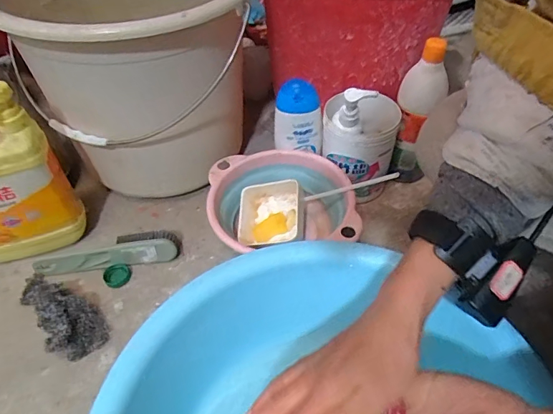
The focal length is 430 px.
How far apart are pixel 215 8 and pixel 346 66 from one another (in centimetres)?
23.2

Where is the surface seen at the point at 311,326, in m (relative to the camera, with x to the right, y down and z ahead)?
(0.040, 0.133, 0.476)

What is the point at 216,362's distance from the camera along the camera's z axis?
17.40 inches

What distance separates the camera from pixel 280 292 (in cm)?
44.8

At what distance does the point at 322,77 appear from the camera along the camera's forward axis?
0.639 m

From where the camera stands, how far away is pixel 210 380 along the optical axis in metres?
0.442

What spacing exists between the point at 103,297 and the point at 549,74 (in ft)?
1.749

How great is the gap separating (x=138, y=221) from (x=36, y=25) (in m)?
0.291

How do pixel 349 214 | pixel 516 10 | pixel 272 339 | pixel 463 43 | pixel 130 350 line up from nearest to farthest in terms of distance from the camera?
pixel 516 10 < pixel 130 350 < pixel 272 339 < pixel 349 214 < pixel 463 43

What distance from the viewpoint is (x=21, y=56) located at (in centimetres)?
51.7

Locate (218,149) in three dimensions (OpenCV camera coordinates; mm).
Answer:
(-89, -90, 668)

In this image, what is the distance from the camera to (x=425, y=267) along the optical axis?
0.298 meters

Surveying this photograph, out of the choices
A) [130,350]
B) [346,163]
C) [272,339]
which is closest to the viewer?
[130,350]

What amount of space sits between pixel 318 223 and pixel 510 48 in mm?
370

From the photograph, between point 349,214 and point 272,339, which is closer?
point 272,339

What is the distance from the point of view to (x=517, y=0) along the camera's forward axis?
110.8cm

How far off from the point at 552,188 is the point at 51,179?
531 mm

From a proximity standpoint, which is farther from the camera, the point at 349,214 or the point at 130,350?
the point at 349,214

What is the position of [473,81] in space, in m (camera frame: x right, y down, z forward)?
(0.152, -0.097, 0.321)

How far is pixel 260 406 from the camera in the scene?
13.24 inches

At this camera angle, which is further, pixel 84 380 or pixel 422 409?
pixel 84 380

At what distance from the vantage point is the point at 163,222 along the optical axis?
64.2 cm

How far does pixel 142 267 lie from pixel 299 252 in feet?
0.845
